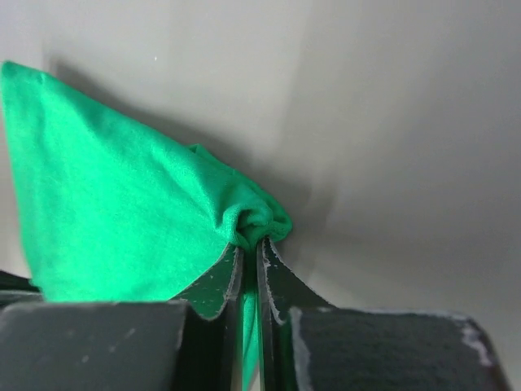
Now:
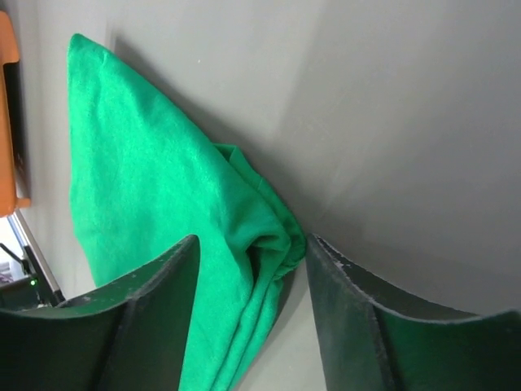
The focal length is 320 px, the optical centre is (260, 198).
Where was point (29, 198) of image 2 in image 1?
out of view
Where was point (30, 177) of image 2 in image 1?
out of view
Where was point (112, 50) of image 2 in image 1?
[53, 74]
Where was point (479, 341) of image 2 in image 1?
on the gripper
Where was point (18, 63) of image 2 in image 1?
out of view
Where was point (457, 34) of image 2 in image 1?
out of view
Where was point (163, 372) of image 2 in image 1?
on the gripper
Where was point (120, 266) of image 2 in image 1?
hidden
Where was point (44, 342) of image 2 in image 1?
on the gripper
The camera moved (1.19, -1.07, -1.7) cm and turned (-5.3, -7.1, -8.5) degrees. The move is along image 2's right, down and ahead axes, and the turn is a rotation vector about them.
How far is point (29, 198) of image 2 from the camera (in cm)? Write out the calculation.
Match in image 1: out of view, so can't triangulate
Estimated depth ≈ 55.4 cm
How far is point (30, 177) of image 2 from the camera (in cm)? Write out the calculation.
Match in image 1: out of view, so can't triangulate
Estimated depth ≈ 52.1 cm
